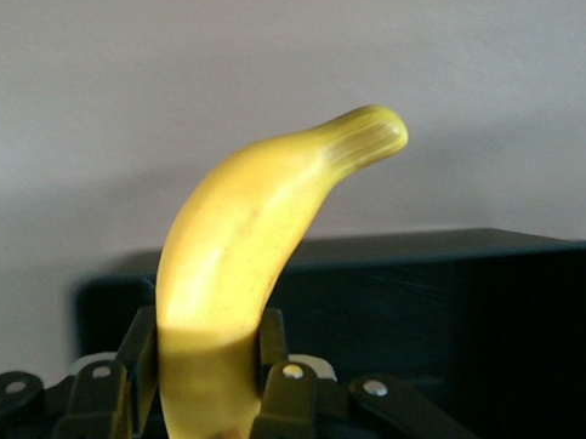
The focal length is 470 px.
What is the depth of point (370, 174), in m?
0.37
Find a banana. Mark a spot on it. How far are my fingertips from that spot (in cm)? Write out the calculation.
Where the fingertips would meet: pixel (208, 351), depth ≈ 16.4 cm
Banana: pixel (232, 238), depth ≈ 12.9 cm
Forward = object depth - fingertip depth = 12.9 - 16.4 = -3.5 cm
Right of the fingertips ≈ 0.9 cm
Down from the fingertips ≈ -4.5 cm
Total distance = √(forward² + right² + down²) = √((-3.5)² + 0.9² + (-4.5)²) = 5.8 cm
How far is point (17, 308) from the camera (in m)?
0.36
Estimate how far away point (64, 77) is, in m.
0.36
